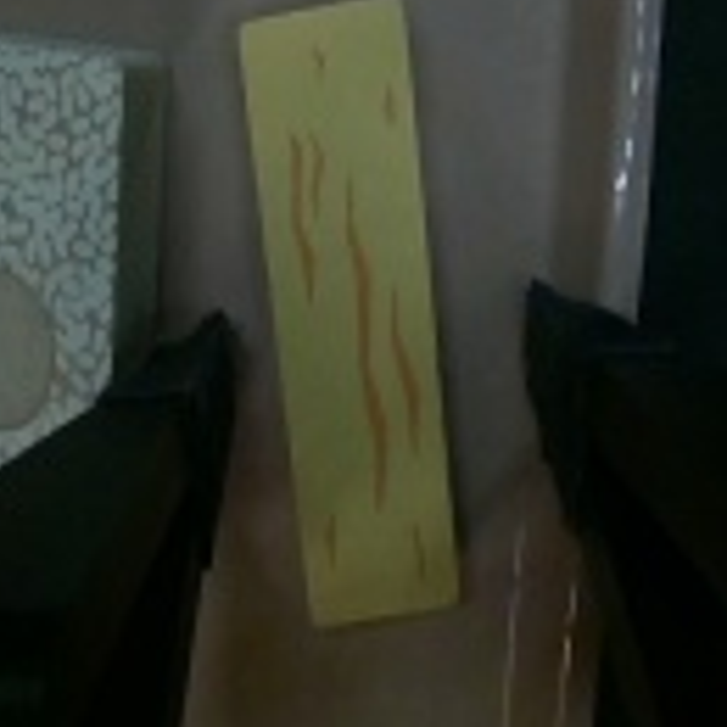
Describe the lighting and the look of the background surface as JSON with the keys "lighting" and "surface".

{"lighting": "dim", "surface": "greyish, turning brownish toward the bottom, with some shiny highlights"}

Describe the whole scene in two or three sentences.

A yellow rectangular piece with orange wavy streaks lies between two dark gripper fingers. To the left is part of a pale object with a dark, winding pattern and a tan rounded patch. The scene is dim, and shiny, transparent-looking edges show on the right and near the bottom.

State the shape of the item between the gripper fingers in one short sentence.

It is a long, narrow rectangle with slightly rounded corners.

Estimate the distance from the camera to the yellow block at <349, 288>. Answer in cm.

14 cm

